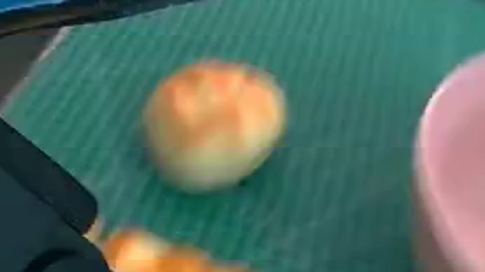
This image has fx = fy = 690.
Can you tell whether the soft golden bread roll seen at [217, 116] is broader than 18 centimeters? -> no
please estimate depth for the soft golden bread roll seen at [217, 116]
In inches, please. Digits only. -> 14.2
